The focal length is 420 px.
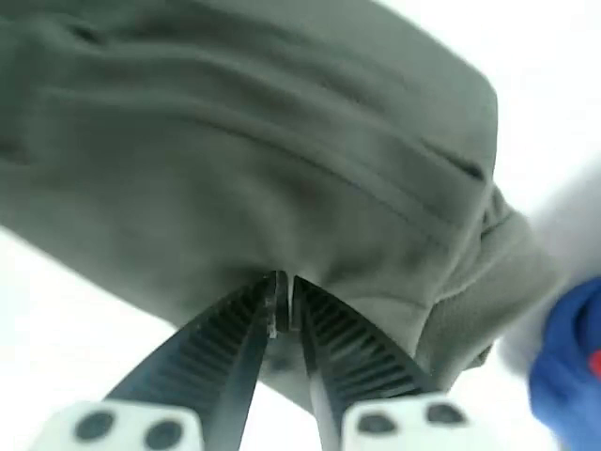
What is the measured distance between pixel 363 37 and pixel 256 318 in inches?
3.38

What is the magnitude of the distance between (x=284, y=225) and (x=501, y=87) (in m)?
0.08

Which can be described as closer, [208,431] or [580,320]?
[208,431]

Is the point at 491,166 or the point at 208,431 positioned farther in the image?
the point at 491,166

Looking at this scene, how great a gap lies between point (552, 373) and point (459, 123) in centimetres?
8.7

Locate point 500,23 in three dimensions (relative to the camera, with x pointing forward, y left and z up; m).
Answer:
(0.129, -0.058, 0.061)

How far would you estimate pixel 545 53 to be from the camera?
132 mm

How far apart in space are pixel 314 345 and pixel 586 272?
112 millimetres

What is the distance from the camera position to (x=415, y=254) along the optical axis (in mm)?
136

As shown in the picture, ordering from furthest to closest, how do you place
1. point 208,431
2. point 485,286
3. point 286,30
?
point 485,286, point 286,30, point 208,431

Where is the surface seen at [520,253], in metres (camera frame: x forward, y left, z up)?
(0.142, -0.071, -0.009)

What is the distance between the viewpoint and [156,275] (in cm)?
13.5

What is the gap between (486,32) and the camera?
0.13 meters

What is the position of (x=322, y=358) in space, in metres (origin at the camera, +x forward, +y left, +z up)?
(0.094, -0.003, -0.029)

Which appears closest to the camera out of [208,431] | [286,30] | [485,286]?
[208,431]

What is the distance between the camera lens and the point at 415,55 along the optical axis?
128 millimetres

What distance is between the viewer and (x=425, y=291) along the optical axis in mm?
138

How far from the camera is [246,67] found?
0.12m

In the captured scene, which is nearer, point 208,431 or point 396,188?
point 208,431

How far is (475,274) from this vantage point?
139 mm

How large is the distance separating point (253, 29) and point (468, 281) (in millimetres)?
102

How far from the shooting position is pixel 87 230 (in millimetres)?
130

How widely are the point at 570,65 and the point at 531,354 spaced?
0.332 ft
